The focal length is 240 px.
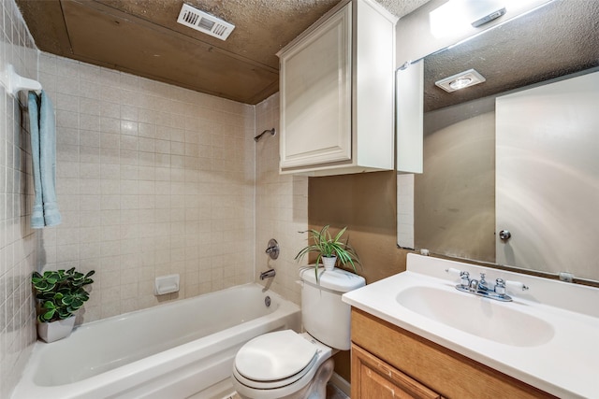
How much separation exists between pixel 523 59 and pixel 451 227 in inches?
29.6

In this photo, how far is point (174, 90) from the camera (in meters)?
2.10

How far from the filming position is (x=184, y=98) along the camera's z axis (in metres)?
2.15

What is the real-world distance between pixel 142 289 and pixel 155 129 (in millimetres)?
1301

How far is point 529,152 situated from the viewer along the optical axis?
97 centimetres

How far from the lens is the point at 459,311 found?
1.03 metres

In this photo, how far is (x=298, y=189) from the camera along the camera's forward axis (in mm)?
2025

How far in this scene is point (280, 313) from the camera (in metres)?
1.82

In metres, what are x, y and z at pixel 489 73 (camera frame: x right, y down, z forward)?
(0.84, -0.56, 1.07)

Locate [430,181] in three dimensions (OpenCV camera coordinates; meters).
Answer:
(0.68, -0.09, 1.27)

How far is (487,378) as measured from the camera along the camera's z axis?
0.65 metres

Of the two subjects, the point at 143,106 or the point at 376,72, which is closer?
the point at 376,72

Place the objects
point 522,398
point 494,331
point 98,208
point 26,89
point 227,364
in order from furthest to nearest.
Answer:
point 98,208 → point 227,364 → point 26,89 → point 494,331 → point 522,398

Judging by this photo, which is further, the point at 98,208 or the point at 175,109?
the point at 175,109

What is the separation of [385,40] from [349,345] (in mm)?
1674

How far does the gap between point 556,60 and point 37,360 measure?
2.80 meters

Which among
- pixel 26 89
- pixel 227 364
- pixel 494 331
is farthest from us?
pixel 227 364

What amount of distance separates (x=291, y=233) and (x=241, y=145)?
1.07m

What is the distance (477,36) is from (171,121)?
84.0 inches

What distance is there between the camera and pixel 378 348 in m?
0.92

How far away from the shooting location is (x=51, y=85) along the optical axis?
163 cm

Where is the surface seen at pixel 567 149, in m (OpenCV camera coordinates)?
(0.97, -0.18, 0.88)
